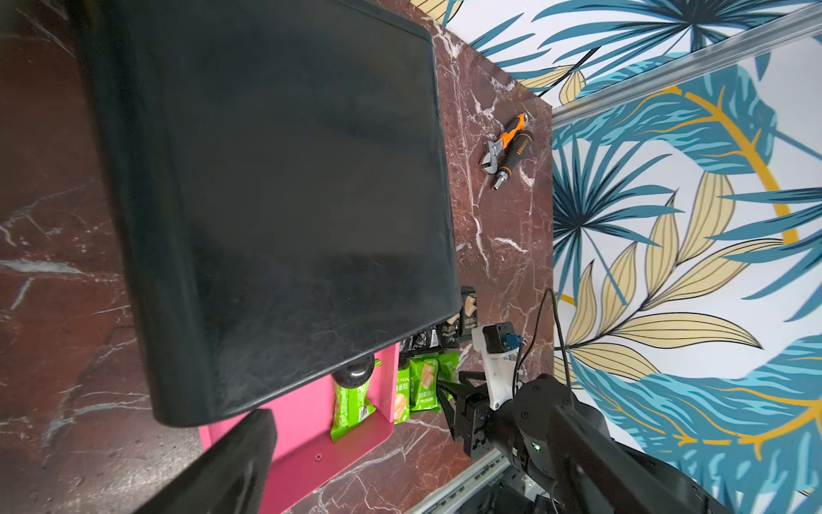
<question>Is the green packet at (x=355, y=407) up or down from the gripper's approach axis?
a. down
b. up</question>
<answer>a</answer>
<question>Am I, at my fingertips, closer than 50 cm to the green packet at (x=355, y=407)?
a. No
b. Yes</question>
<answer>b</answer>
